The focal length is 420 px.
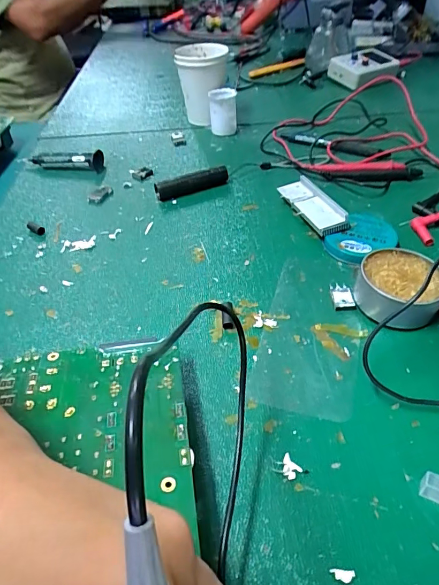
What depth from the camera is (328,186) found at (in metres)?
0.47

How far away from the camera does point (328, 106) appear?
61.2 cm

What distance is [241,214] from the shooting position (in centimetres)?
44.8

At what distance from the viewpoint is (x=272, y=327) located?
1.082 ft

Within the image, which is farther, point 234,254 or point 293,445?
point 234,254

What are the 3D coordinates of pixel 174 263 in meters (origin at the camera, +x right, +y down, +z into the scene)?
(-0.041, -0.026, 0.390)

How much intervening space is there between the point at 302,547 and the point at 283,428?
0.221 feet

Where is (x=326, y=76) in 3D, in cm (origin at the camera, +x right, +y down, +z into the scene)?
(17.9, -36.3, 71.0)

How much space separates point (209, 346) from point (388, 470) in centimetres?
14.4

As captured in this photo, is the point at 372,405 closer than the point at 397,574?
No

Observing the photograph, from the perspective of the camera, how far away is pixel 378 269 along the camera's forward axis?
12.92 inches

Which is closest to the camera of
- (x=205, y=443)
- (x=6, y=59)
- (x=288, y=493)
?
(x=288, y=493)

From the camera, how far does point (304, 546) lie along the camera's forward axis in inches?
8.73

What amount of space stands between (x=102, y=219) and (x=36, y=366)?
0.21 meters

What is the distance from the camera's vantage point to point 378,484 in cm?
24.2

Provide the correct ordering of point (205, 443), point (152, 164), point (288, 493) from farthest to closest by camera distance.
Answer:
point (152, 164) > point (205, 443) > point (288, 493)

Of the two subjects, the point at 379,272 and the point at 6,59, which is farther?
the point at 6,59

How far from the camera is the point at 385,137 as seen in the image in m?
0.54

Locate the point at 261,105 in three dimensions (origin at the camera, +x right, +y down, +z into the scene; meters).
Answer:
(0.064, -0.284, 0.640)

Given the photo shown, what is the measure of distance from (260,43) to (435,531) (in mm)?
925

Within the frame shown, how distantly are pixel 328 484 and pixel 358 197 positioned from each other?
0.31 meters

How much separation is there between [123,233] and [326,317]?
22.2 cm

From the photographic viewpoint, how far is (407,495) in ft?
0.78
